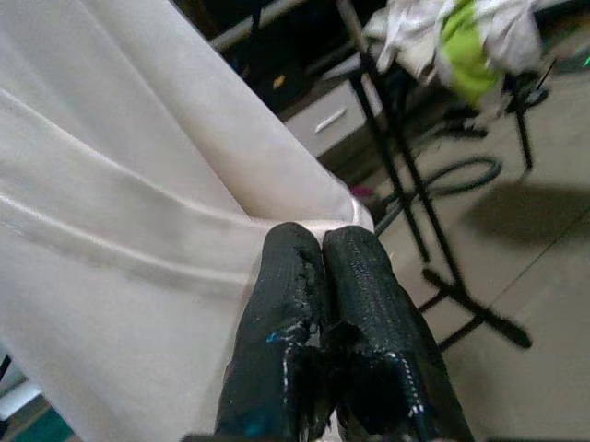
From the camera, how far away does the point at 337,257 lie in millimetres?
76

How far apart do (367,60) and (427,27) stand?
0.13 m

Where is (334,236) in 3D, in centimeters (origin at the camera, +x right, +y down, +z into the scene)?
(0.9, 0.5, 8.6)

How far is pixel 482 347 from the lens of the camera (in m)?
0.91

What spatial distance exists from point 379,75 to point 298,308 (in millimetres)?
842

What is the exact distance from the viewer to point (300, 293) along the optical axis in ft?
0.21

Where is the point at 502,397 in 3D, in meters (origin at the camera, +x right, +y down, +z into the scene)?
(0.460, 0.404, 0.815)

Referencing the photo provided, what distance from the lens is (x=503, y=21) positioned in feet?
1.86

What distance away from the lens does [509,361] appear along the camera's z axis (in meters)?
0.86

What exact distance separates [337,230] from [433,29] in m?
0.76

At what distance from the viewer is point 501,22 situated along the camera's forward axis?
56.9cm

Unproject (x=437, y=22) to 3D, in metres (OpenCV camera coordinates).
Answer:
(0.253, -0.342, 0.655)

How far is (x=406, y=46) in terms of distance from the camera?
0.74 meters

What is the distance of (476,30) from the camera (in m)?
0.60

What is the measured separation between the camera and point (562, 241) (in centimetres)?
102.8

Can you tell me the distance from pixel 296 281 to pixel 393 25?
859 mm

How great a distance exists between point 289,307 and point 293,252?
1.4 centimetres
